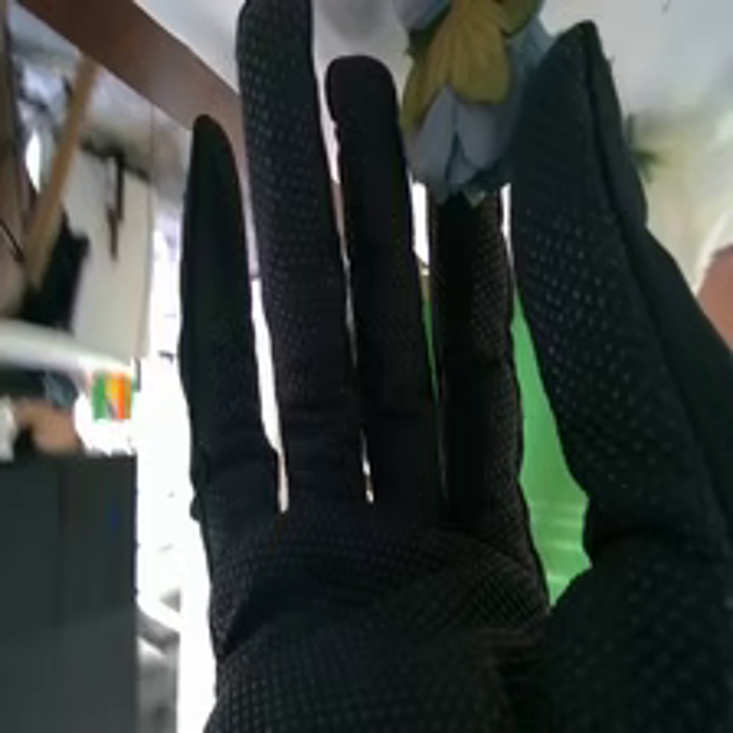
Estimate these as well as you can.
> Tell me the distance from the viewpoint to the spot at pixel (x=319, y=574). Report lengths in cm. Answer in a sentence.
The spot at pixel (x=319, y=574) has a depth from the camera of 8.0 centimeters.
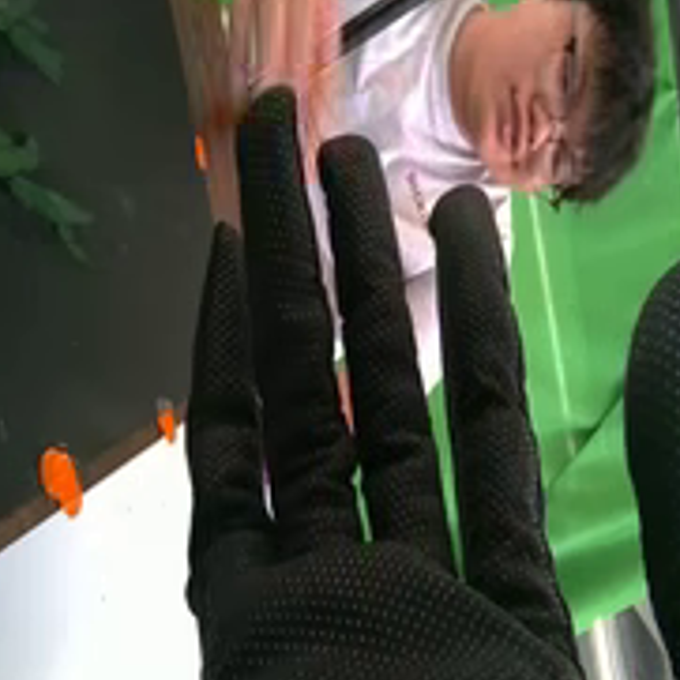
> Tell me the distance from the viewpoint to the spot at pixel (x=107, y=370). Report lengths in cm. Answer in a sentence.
The spot at pixel (x=107, y=370) has a depth from the camera of 25.0 centimeters.
